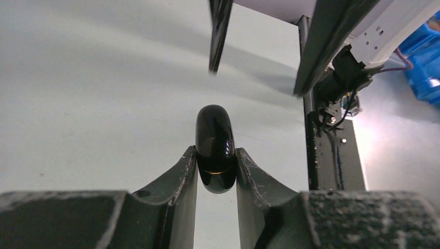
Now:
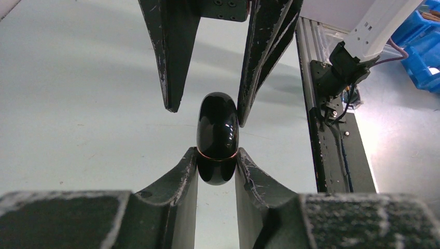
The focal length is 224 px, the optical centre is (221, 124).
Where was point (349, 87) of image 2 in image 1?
[349, 93]
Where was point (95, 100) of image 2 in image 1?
[84, 89]
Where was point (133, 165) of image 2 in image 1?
[120, 160]
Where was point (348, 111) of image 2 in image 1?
[346, 118]
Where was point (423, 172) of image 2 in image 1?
[416, 185]
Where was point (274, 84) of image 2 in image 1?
[273, 84]
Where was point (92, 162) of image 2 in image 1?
[76, 154]
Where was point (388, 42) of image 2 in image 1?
[395, 50]
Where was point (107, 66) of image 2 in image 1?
[100, 53]
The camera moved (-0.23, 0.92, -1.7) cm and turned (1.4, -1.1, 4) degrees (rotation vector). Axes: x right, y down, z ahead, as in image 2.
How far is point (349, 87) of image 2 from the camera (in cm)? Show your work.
Match in image 1: (349, 93)
Lens distortion: small
With the camera's turn undone = (349, 93) rotated by (-1.4, 1.1, -4) degrees = (352, 89)
Shift in x = 352 - 349 = 3 px, too small to triangulate
Depth ≈ 59.8 cm
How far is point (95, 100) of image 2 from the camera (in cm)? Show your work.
Match in image 1: (84, 89)
Lens distortion: small
With the camera's turn undone = (84, 89) rotated by (-1.4, 1.1, -4) degrees = (88, 104)
Shift in x = 88 - 95 = -7 px, too small to triangulate
Depth ≈ 43.1 cm
